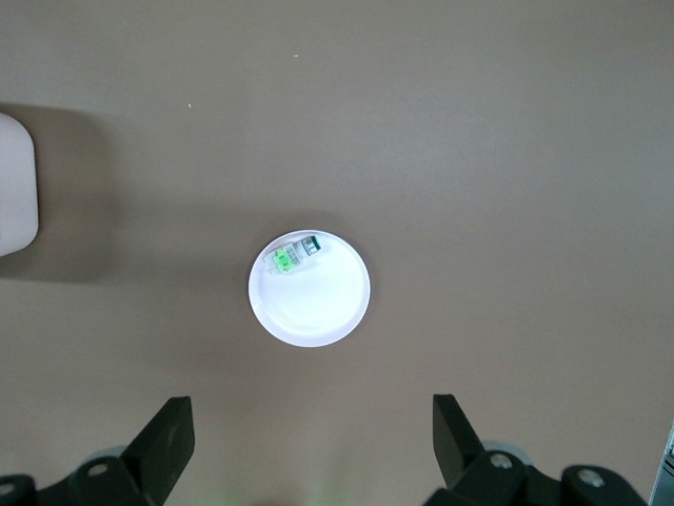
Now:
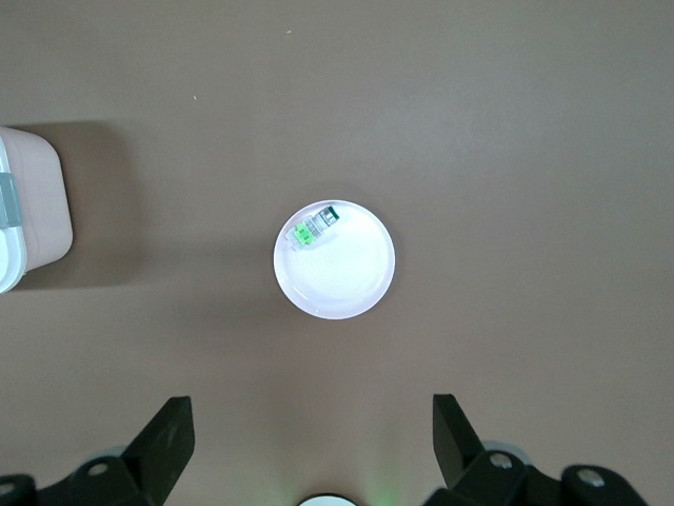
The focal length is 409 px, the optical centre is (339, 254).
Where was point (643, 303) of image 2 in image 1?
[594, 364]
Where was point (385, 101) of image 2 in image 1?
[383, 140]
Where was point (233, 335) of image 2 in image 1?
[197, 349]
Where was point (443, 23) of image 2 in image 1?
[450, 74]
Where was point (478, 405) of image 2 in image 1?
[429, 442]
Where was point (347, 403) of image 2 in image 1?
[303, 427]
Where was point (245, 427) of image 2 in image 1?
[197, 441]
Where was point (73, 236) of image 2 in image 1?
[38, 227]
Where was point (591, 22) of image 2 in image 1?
[586, 98]
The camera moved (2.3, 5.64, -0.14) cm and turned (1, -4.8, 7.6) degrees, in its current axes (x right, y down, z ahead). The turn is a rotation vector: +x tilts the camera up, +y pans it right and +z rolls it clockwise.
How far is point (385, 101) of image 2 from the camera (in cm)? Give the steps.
Match in image 1: (383, 140)
Lens distortion: small
With the camera's turn undone = (383, 140) rotated by (-1, 4.8, -7.6) degrees = (402, 139)
Shift in y = 139 - 101 = 38 px
Pixels from centre = 139 - 254 = -115 px
Depth = (focal length × move down - pixels from centre × move ahead) / shift = (409 × 5.64 - (-115) × (-0.14)) / 38 = (2306.76 - 16.1) / 38 = 2290.66 / 38 = 60.3 cm
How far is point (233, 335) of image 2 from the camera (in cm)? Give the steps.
Match in image 1: (197, 349)
Lens distortion: small
With the camera's turn undone = (197, 349) rotated by (-1, 4.8, -7.6) degrees = (248, 370)
Shift in y = 370 - 335 = 35 px
Pixels from centre = 370 - 254 = 116 px
Depth = (focal length × move down - pixels from centre × move ahead) / shift = (409 × 5.64 - 116 × (-0.14)) / 35 = (2306.76 - (-16.24)) / 35 = 2323 / 35 = 66.4 cm
